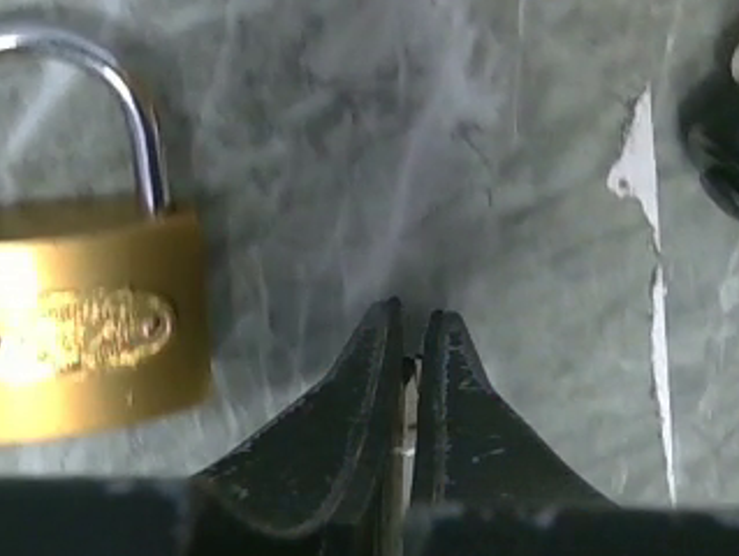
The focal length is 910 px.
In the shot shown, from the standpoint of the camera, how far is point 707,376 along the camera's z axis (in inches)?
7.21

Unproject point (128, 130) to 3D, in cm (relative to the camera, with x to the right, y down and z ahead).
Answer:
(-3.2, -2.0, 12.5)

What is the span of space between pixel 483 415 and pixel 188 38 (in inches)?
2.62

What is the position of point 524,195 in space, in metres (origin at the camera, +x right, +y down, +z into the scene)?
(0.026, -0.014, 0.152)

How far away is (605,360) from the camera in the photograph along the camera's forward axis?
0.568ft

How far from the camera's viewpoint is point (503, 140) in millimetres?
146

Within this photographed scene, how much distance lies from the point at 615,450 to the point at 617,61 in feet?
0.269

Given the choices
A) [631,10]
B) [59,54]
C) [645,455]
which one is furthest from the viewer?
[645,455]

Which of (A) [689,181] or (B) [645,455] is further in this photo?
(B) [645,455]

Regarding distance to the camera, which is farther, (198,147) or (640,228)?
(640,228)

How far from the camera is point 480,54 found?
138 mm

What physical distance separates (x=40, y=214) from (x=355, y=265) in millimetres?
48

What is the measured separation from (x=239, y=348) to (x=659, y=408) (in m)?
0.088

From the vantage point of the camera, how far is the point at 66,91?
0.124m

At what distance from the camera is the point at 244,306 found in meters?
0.146

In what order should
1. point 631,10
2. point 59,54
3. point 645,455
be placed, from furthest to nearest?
point 645,455 > point 631,10 > point 59,54

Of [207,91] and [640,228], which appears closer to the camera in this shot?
[207,91]

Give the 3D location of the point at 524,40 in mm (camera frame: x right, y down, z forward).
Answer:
(24, -37, 139)

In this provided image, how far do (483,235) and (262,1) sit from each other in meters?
0.054

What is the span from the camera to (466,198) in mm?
149

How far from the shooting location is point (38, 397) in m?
0.129

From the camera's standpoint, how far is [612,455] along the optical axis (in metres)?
0.185

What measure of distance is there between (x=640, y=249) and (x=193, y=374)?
0.082 meters
